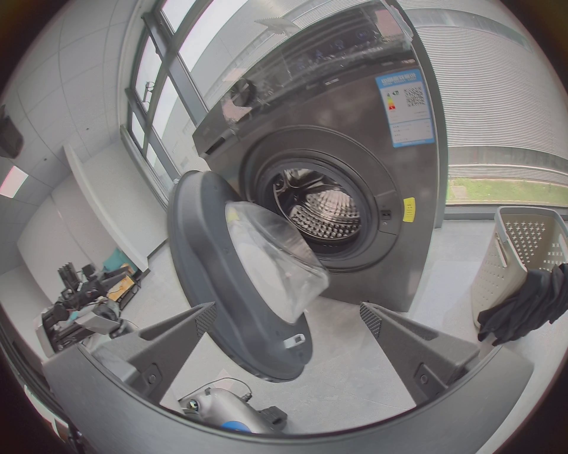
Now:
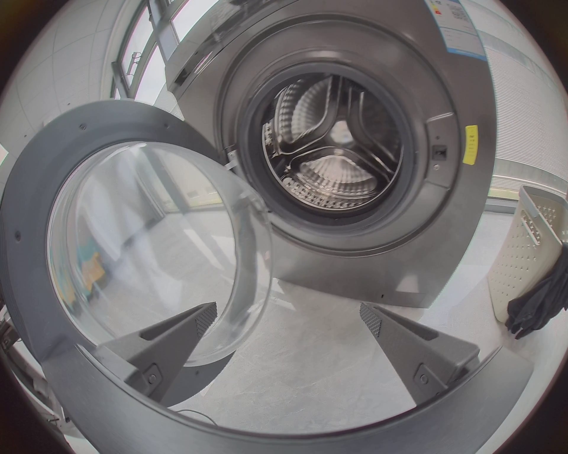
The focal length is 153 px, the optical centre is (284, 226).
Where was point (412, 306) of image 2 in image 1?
[396, 310]
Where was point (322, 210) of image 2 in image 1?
[320, 240]
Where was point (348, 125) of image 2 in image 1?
hidden
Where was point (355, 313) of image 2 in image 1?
[350, 314]
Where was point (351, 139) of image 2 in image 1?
hidden
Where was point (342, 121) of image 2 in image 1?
hidden
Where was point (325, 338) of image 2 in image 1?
[325, 333]
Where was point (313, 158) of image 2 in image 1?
[316, 191]
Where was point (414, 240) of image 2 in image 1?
[379, 265]
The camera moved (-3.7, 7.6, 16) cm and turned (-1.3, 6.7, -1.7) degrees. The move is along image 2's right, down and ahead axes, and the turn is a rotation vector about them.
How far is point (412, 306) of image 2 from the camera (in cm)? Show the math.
Same point in image 1: (396, 310)
Lens distortion: too large to triangulate
Estimated depth ≈ 35.0 cm
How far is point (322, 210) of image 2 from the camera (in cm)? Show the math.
Same point in image 1: (320, 240)
Lens distortion: small
Without the rotation = (320, 240) rotated by (1.3, -6.7, 1.7) degrees = (301, 237)
Parallax in y = 237 - 210 = 27 px
Pixels from centre = 237 - 226 = 11 px
Depth = (focal length * move down - pixels from centre * move ahead) / parallax = (153 * 7.6 - 11 * 16) / 27 = (1162.8 - 176) / 27 = 986.8 / 27 = 36.5 cm
